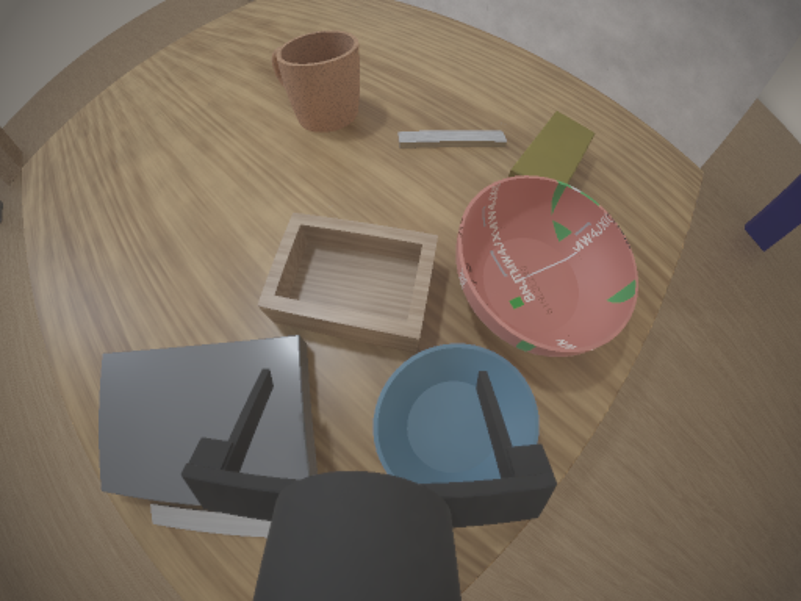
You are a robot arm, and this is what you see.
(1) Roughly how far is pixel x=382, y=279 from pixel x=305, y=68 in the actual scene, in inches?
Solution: 7.2
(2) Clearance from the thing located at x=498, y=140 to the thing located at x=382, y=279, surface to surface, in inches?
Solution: 4.3
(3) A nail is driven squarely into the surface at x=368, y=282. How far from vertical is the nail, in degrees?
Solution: 0
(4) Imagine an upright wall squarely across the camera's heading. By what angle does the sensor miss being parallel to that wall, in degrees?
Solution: 68
